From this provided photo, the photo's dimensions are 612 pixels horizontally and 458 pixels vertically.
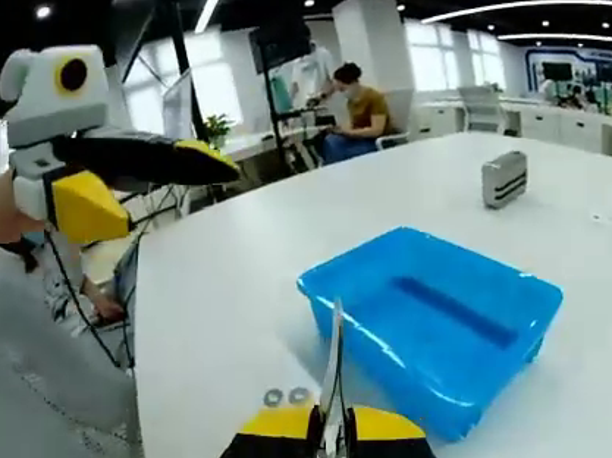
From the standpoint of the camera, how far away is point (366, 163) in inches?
31.07

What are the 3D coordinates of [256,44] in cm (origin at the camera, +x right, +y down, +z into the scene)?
(-35.4, -124.8, 181.8)

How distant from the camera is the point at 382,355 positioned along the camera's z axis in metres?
0.161

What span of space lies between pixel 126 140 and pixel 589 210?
571 millimetres

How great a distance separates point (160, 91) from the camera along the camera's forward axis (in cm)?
356.6

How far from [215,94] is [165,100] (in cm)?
343.8

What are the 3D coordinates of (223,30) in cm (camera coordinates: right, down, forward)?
(-120.7, -284.2, 365.9)

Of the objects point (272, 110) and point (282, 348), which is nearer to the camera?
point (282, 348)

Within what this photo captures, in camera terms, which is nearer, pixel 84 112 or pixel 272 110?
pixel 84 112

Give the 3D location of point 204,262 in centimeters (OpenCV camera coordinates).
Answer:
(-15.0, 4.7, 44.1)

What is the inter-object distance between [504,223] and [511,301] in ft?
0.690

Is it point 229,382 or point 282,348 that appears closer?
point 229,382

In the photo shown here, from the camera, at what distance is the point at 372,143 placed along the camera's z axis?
2.030 m

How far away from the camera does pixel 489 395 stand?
110 mm

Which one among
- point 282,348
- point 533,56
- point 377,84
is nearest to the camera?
point 282,348

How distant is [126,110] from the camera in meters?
3.461

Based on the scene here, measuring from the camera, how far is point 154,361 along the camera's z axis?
0.843ft

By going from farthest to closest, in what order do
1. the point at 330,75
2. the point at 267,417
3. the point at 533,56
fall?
1. the point at 533,56
2. the point at 330,75
3. the point at 267,417

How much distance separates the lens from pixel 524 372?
0.158 metres

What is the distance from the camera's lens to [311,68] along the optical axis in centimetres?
248.8

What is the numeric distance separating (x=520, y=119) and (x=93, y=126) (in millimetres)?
2938

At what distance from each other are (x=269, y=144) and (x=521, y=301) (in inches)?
83.95

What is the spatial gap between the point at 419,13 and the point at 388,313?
225.57 inches
